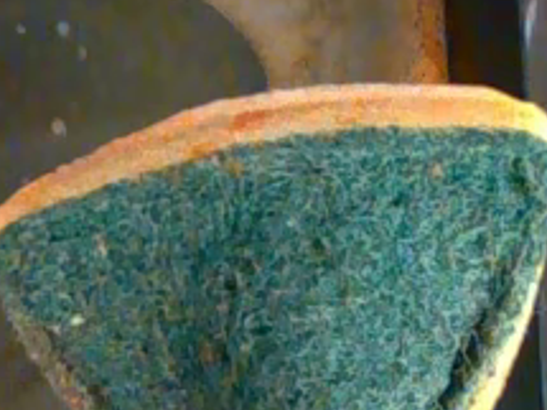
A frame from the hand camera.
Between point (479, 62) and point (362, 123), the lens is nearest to point (362, 123).
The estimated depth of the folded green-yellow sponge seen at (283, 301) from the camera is 3.0 inches.
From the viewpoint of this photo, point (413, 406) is 3.0 inches away.
